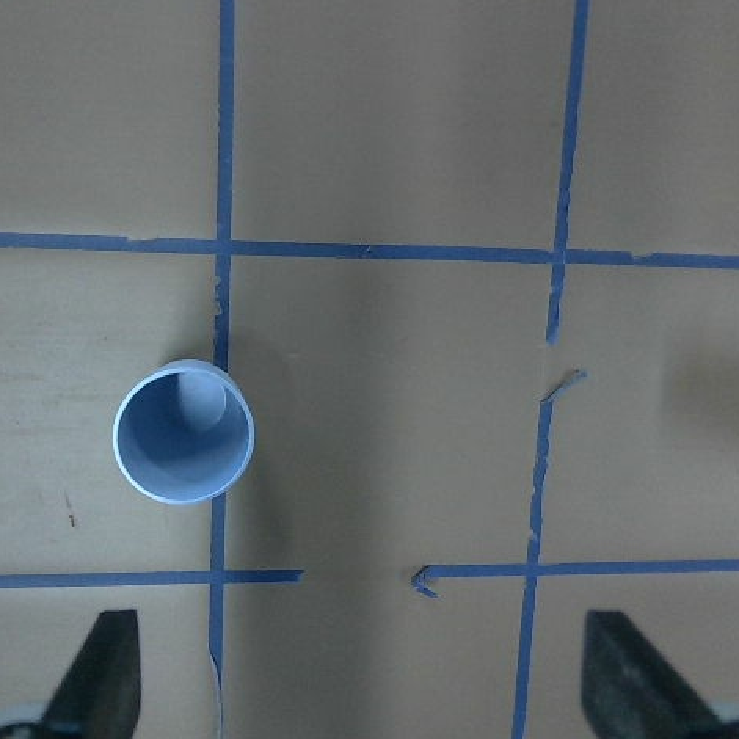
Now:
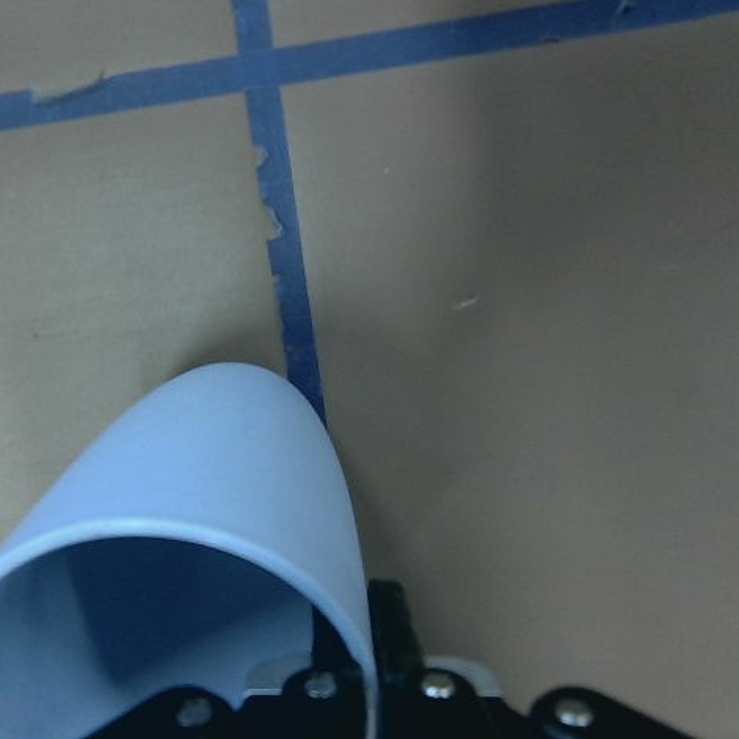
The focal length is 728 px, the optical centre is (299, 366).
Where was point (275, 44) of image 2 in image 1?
[231, 238]
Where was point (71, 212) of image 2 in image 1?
[132, 289]
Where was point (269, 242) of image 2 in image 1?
[215, 316]
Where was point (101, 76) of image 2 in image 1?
[157, 237]
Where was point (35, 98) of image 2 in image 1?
[128, 240]
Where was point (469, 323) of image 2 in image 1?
[293, 364]
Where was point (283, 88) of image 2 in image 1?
[231, 256]
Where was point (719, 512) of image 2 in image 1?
[389, 463]
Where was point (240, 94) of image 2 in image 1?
[213, 255]
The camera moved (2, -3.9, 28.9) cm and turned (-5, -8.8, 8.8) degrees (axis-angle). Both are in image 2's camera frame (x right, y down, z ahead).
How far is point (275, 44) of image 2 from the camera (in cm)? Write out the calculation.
Match in image 1: (231, 238)
Lens distortion: small
With the camera's turn undone = (231, 238) rotated by (5, 8.8, -8.8) degrees = (318, 176)
Disparity in y = 176 - 44 = 132 px
Pixels from centre = 176 - 366 = -190 px
Depth = (focal length · move down - pixels from centre · move ahead) / disparity = (728 · (-3.9) - (-190) · 28.9) / 132 = (-2839.2 - (-5491)) / 132 = 2651.8 / 132 = 20.1 cm
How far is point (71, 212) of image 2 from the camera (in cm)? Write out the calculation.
Match in image 1: (132, 289)
Lens distortion: small
With the camera's turn undone = (132, 289) rotated by (5, 8.8, -8.8) degrees = (231, 245)
Disparity in x = 231 - 71 = 160 px
Pixels from centre = 231 - 299 = -68 px
Depth = (focal length · move right - pixels from centre · move ahead) / disparity = (728 · 2 - (-68) · 28.9) / 160 = (1456 - (-1965.2)) / 160 = 3421.2 / 160 = 21.4 cm
